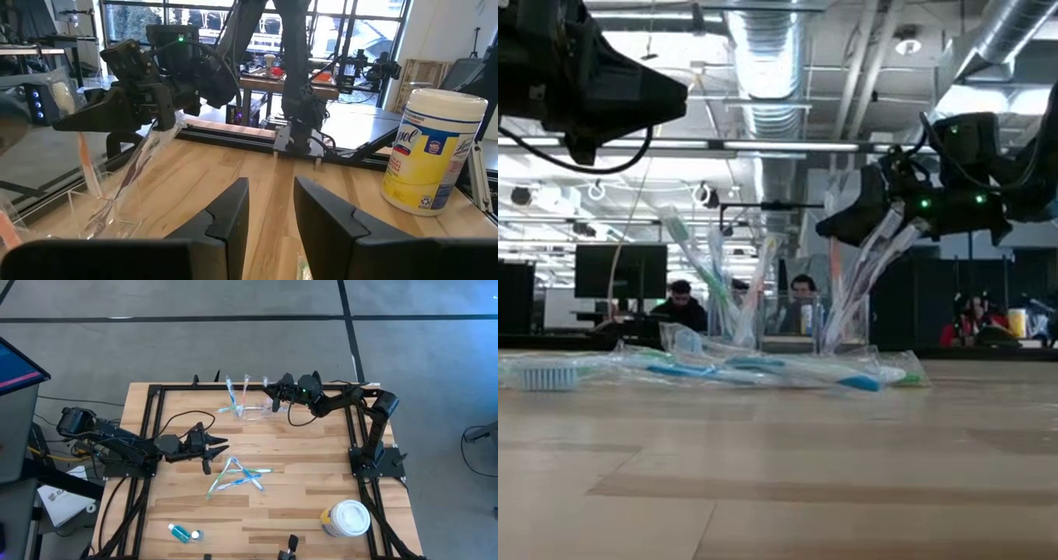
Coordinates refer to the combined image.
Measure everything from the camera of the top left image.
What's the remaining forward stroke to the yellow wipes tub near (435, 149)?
about 275 mm

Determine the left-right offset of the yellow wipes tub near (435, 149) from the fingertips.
right 285 mm

